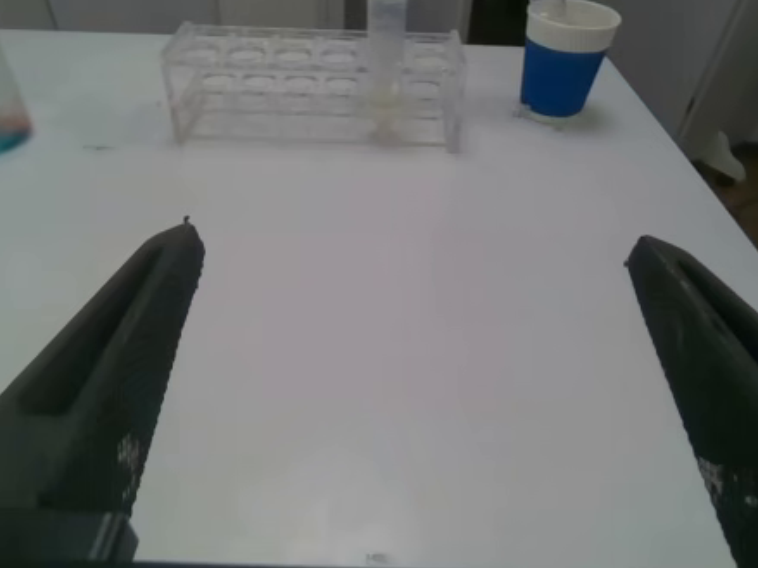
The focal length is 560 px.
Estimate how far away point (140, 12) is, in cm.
132.8
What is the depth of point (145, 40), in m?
0.63
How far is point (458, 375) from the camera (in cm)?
30.3
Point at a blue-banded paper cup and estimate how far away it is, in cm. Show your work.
Pixel: (570, 40)
Opposite edges: (525, 57), (599, 64)
Span in the image = sqrt((599 - 525)^2 + (64 - 57)^2) = 74 px
True span: about 6.2 cm
Distance = focal length * true span / span in the image = 560 * 6.2 / 74 = 46.9 cm
